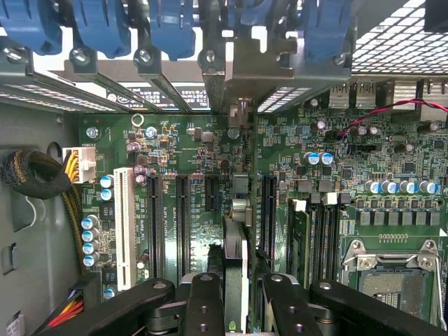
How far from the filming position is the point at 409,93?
0.17 metres

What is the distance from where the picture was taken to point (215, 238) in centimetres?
20.2

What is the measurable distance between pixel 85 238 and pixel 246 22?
0.591 feet

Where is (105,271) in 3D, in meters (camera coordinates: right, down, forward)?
(-0.087, 0.074, 0.201)

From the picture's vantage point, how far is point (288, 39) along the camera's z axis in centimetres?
8.5

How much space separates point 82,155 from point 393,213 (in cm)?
22.1

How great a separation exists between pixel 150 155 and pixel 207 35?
12.5 centimetres

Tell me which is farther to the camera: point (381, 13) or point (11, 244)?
point (11, 244)

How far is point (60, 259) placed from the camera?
18.5 centimetres

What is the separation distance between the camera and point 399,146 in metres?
0.20

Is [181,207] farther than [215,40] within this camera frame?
Yes

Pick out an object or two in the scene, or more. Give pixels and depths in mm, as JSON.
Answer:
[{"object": "motherboard", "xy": [196, 160], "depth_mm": 197}]

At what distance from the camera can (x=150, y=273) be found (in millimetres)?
202

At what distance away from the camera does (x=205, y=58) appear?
86 mm

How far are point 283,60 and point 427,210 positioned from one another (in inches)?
7.39

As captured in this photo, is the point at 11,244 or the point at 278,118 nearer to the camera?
the point at 11,244

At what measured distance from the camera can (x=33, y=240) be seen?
159 mm

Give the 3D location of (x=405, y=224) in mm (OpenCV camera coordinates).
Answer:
(136, 40, 203)
